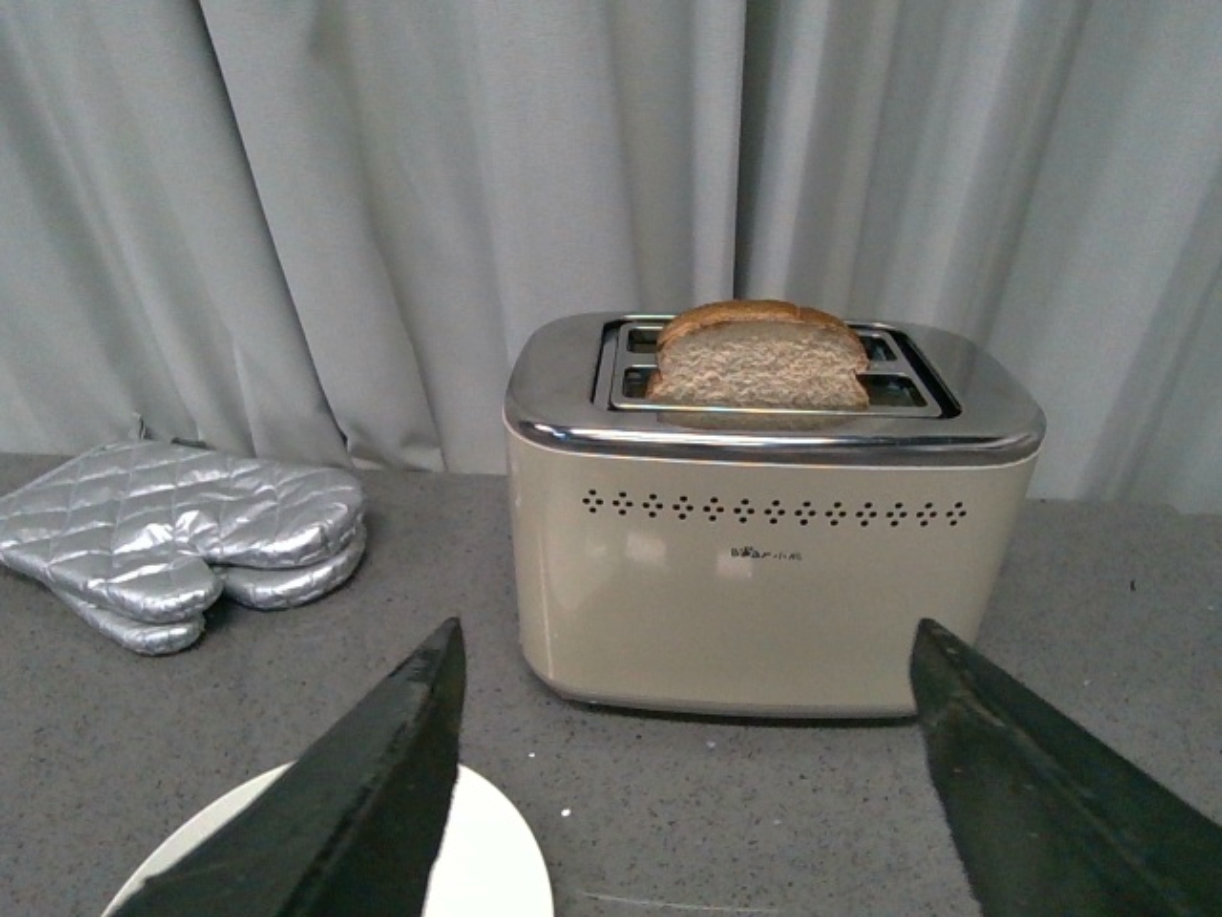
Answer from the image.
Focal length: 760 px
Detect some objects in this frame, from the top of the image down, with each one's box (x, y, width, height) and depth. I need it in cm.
- gray curtain: [0, 0, 1222, 512], 51.6 cm
- bread slice: [647, 300, 222, 111], 34.9 cm
- cream toaster: [504, 313, 540, 405], 35.3 cm
- silver oven mitt: [0, 441, 365, 212], 49.3 cm
- white plate: [103, 764, 451, 153], 33.5 cm

